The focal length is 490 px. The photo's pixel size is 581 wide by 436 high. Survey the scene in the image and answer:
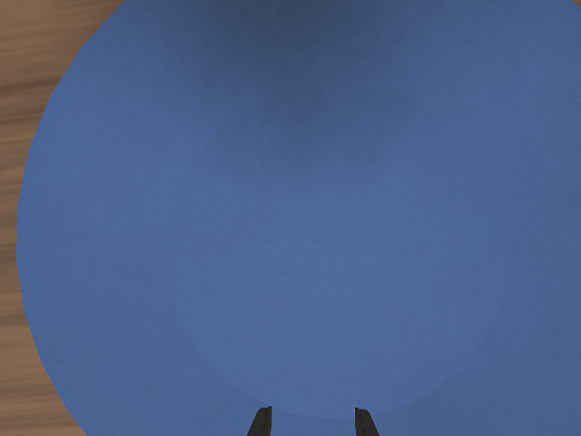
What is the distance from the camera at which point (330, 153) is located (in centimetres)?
20.1

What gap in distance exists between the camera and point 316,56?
19.1 cm

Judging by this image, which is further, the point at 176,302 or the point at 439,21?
the point at 176,302

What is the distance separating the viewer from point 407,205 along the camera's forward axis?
20.4cm

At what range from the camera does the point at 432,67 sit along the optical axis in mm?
190

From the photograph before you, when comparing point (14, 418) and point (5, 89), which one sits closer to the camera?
point (5, 89)

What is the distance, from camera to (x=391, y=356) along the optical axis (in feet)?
0.711

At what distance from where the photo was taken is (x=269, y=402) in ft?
0.733

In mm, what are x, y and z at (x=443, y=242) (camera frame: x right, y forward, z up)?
(64, 206, -10)

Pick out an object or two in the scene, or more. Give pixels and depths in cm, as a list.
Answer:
- plate (311, 219): 20.7 cm

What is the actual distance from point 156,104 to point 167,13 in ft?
0.112

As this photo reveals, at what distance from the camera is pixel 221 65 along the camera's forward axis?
191 millimetres

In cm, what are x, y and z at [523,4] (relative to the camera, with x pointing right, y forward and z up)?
(8.2, 17.3, 7.5)

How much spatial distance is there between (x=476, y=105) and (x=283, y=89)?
0.076m

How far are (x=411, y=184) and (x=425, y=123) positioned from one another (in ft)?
0.083

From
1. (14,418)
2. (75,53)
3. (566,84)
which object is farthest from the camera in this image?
(14,418)

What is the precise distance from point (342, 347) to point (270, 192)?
7.6cm

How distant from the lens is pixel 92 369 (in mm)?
209
